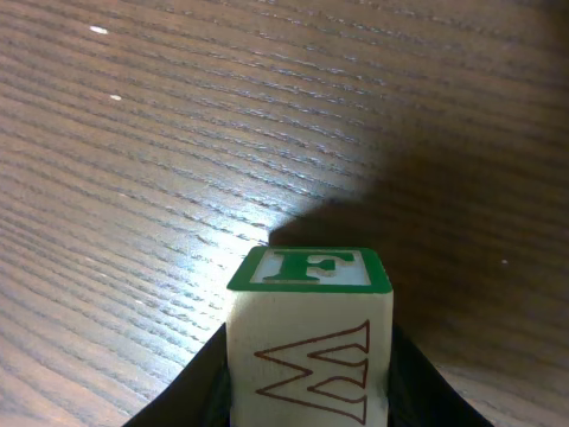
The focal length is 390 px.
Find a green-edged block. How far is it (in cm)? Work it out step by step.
Pixel: (281, 268)
Edges: (239, 268), (384, 270)
Size in the image = sqrt((384 - 239)^2 + (270 - 268)^2) = 145 px
Physical size: about 3.1 cm
Depth = focal length * physical size / size in the image = 390 * 3.1 / 145 = 8.3 cm
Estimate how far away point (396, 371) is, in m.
0.07
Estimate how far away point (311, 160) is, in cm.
9.5
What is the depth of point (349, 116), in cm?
9.1
